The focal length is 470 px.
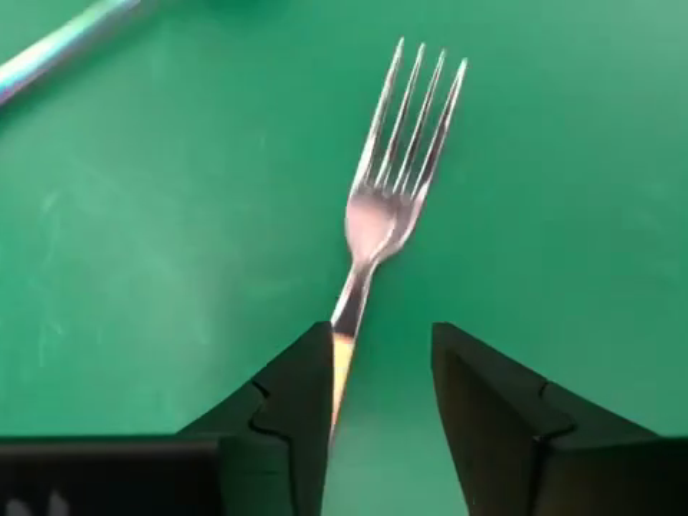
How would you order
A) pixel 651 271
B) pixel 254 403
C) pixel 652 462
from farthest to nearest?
pixel 651 271
pixel 254 403
pixel 652 462

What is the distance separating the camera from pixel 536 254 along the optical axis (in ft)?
0.471

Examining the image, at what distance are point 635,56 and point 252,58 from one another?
4.78 inches

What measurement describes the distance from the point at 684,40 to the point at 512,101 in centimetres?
5.6

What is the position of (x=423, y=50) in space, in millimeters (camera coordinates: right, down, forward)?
(25, -66, 149)

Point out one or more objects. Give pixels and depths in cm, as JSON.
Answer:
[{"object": "fork", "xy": [387, 187], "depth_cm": 14.6}]

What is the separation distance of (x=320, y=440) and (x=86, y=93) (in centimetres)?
14.1

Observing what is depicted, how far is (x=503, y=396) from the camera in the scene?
0.069m

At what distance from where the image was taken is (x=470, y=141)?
147mm

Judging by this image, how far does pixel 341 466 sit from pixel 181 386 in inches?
2.24

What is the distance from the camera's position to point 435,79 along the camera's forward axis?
0.147 m

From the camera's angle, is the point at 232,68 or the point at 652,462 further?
the point at 232,68

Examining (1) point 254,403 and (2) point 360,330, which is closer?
(1) point 254,403

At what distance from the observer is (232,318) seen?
148mm

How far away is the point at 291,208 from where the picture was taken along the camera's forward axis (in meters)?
0.149

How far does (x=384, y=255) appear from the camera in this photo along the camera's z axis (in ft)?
0.472

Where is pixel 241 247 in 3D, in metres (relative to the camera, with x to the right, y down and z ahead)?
(-0.033, -0.003, 0.149)

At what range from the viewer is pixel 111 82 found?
6.09 inches
